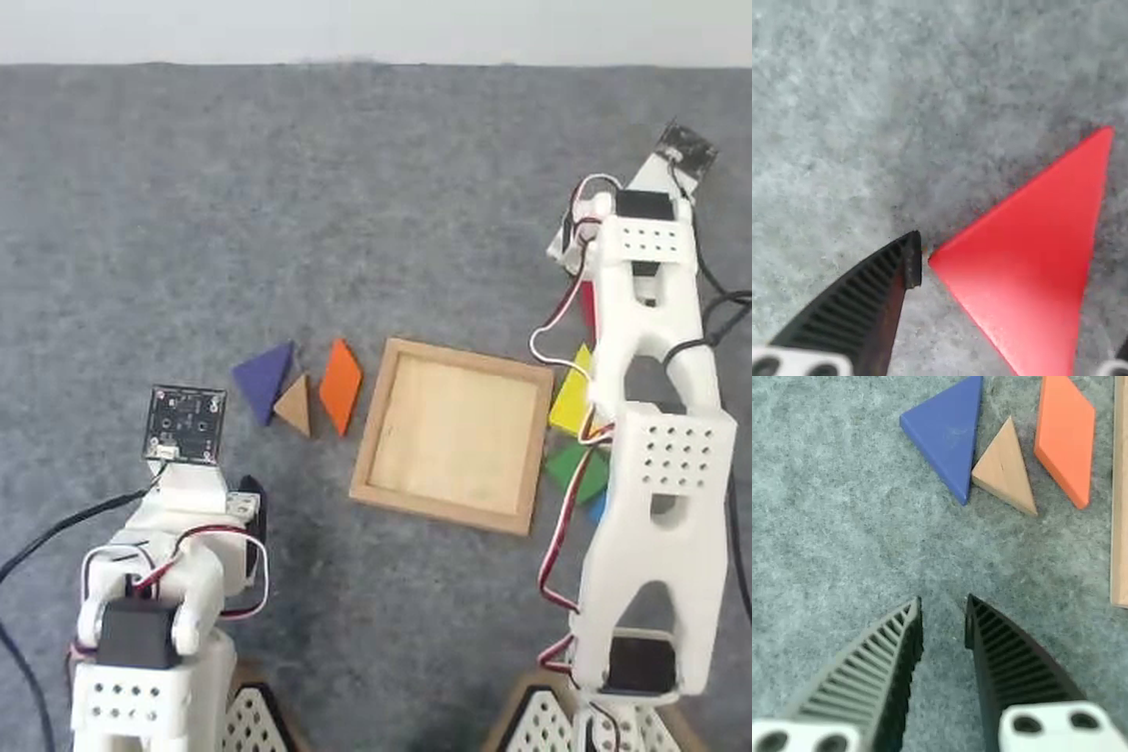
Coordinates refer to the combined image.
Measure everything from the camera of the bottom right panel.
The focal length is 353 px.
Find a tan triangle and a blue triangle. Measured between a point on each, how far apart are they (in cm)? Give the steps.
Tan triangle: pixel (1006, 469), depth ≈ 15.5 cm
Blue triangle: pixel (946, 430), depth ≈ 15.8 cm
Gap in the image plane ≈ 3.2 cm
Depth gap = 15.8 − 15.5 = 0.3 cm
Straight-line distance = √(gap in the image plane² + depth gap²) = √(3.2² + 0.3²) = 3.2 cm
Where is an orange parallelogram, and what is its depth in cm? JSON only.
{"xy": [1064, 435], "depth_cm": 15.6}
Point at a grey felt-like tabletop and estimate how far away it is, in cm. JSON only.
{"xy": [805, 532], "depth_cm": 15.6}
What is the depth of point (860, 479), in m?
0.162
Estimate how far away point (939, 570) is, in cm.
15.4
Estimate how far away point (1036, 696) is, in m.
0.086
